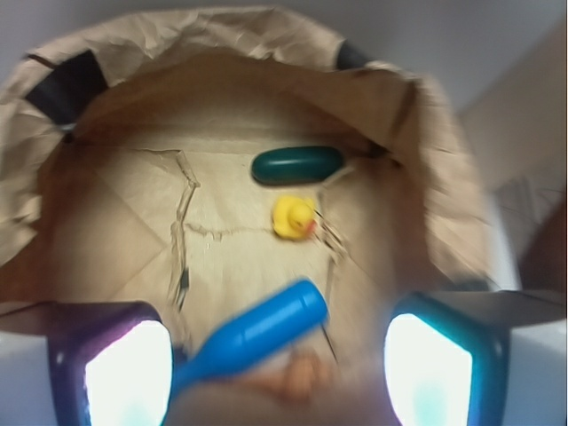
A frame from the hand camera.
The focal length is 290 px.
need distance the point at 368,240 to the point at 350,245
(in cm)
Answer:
About 1.5 cm.
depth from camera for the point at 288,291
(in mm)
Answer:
About 193 mm.
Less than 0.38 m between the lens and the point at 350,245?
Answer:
yes
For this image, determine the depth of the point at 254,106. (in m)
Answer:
The point at 254,106 sits about 0.222 m away.
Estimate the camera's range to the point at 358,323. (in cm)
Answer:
I'd say 21.0 cm.
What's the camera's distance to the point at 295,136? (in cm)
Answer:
The point at 295,136 sits about 23.5 cm away.
